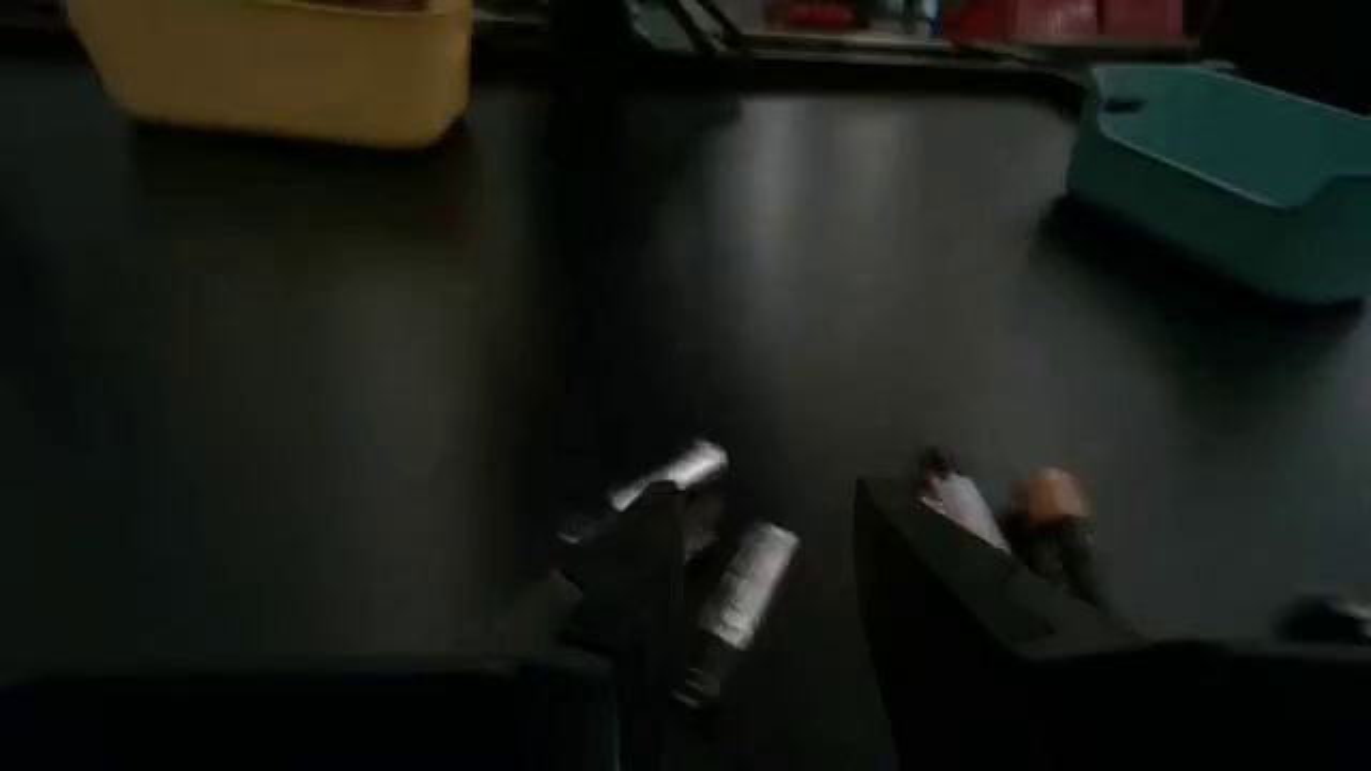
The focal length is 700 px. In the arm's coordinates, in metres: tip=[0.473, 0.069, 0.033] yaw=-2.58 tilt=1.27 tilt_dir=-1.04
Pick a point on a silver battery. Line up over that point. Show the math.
Silver battery: at (737, 587)
Where the gripper would land: (725, 664)
Gap right in the picture ≈ 0.002 m
Gap up in the picture ≈ 0.016 m
Picture right, in the arm's axes = (cos(yaw), sin(yaw)) = (cos(-2.58), sin(-2.58)) = (-0.846, -0.533)
Picture up, in the arm's axes = (-sin(yaw), cos(yaw)) = (0.533, -0.846)
Move = gap right · picture right + gap up · picture up = 0.002 · (-0.846, -0.533) + 0.016 · (0.533, -0.846) = (0.007, -0.015) m
Target = tip + move = (0.473, 0.069) + (0.007, -0.015) = (0.480, 0.054) m
Length of the move = √(0.007² + (-0.015)²) = 0.017 m
Lined up before moving (within 0.02 m)? 0.017 < 0.02, so yes
